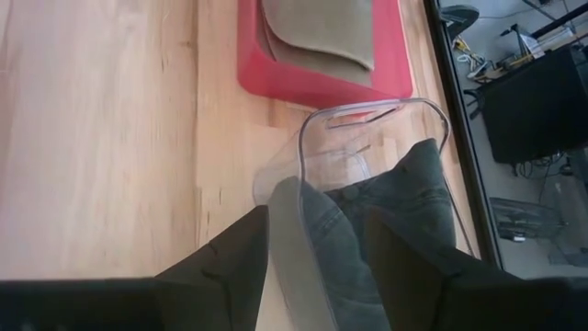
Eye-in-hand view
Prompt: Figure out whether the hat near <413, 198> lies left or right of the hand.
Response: right

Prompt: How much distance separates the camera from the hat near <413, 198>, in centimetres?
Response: 26 centimetres

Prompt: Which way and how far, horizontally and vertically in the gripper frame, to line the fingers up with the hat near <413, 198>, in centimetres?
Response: right by 10 centimetres and down by 6 centimetres

